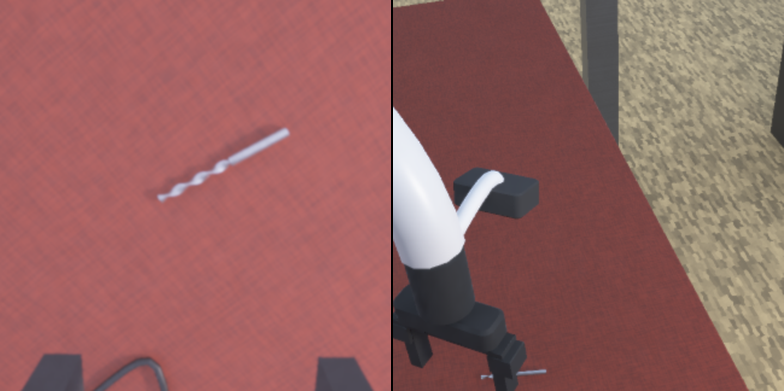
(1) how far away is point (324,192) from the camera in this shot
A. 20 centimeters
B. 40 centimeters
Solution: A
(2) I'm wondering how far point (324,192) is from point (15,235).
A. 14 centimeters
B. 7 centimeters
Solution: A
(3) If you stretched a string from point (258,135) straight to point (389,93), how long would it be?
A. 6 centimeters
B. 4 centimeters
Solution: A
(4) How far from the camera would you say point (152,112) is?
A. 9 centimeters
B. 40 centimeters
C. 19 centimeters
Solution: C
(5) Depth of point (258,135) from the viewer?
A. 19 centimeters
B. 10 centimeters
Solution: A
(6) what is distance between point (301,84) and point (68,294)
A. 15 centimeters
B. 3 centimeters
C. 2 centimeters
D. 7 centimeters
Solution: A
(7) How far back from the lens is point (389,93)?
A. 19 centimeters
B. 27 centimeters
C. 38 centimeters
Solution: A
(8) What distance separates point (15,235) from the camera?
A. 20 centimeters
B. 36 centimeters
C. 115 centimeters
D. 64 centimeters
Solution: A
